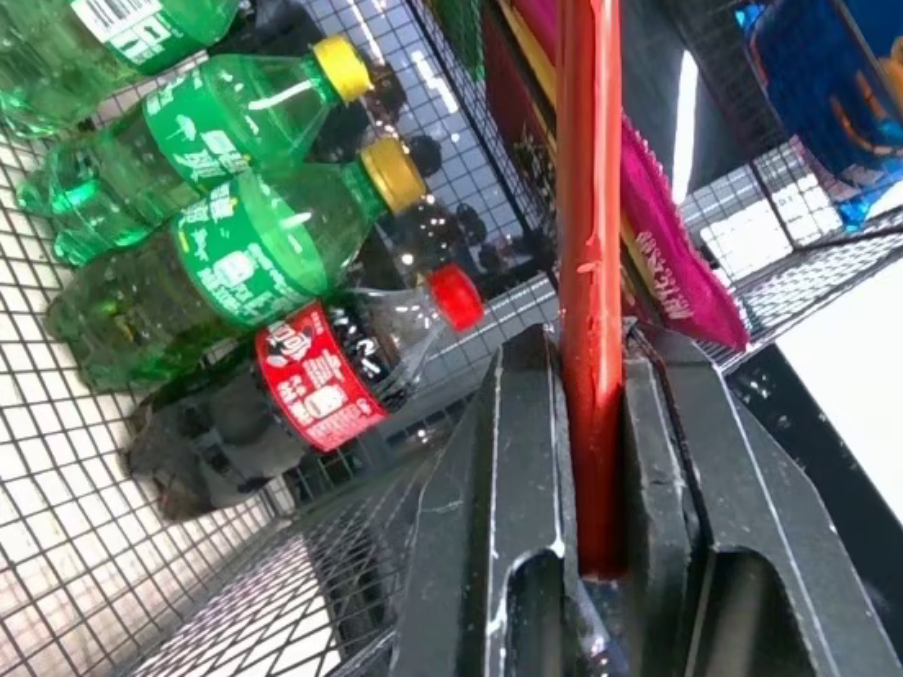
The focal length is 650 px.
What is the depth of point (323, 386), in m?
0.26
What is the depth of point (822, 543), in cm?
6.0
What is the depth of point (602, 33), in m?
0.07
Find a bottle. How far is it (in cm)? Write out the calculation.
Location: (238, 113)
Opposite edges: (38, 213), (360, 64)
Span in pixels = √((360 - 38)² + (213 - 64)²) = 355 px
True span ≈ 15.4 cm
Distance from the camera = focal length × true span / span in pixels = 650 × 15.4 / 355 = 28.2 cm
